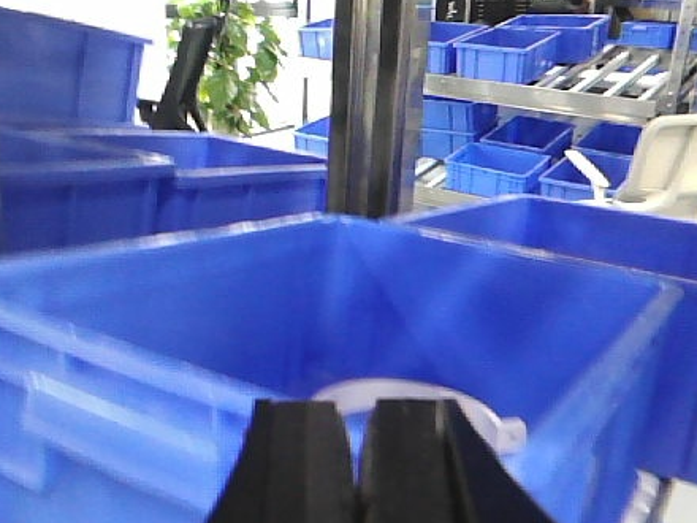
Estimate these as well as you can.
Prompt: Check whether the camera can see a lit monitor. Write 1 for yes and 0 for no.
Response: 0

Prompt: What depth does the camera see the bin at x=56, y=411 at? If something is missing from the image, reply "unknown".
Response: about 33.3 centimeters

